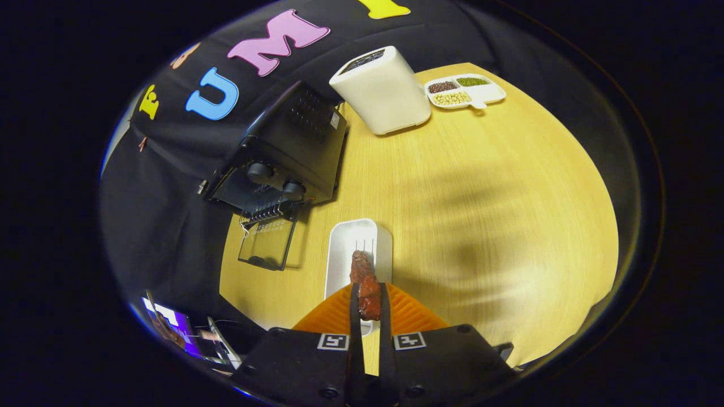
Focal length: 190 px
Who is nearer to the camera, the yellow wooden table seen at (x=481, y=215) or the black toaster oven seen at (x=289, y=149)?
yellow wooden table

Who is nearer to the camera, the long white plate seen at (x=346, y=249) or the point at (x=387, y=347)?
point at (x=387, y=347)

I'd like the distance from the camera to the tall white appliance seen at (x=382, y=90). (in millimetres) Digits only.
207

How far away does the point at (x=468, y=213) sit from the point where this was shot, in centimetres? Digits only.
19.0

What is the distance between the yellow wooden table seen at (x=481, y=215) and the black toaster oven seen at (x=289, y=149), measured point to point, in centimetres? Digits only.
26.6

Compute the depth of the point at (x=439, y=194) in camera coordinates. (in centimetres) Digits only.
22.2

